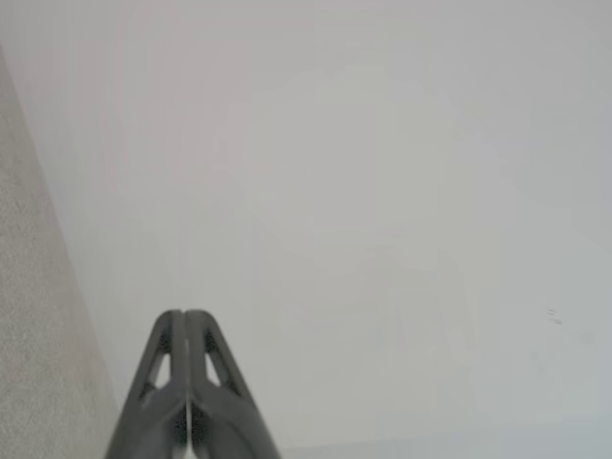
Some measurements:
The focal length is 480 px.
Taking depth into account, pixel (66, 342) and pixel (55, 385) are 4.8 cm apart.
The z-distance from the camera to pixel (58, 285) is 36.2 cm.
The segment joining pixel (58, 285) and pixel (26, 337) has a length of 8.7 cm.
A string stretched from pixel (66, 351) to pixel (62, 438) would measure 6.9 cm.
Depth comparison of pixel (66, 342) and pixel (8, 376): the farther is pixel (66, 342).
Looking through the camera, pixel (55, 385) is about 31.7 cm away.
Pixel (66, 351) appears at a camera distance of 35.3 cm.
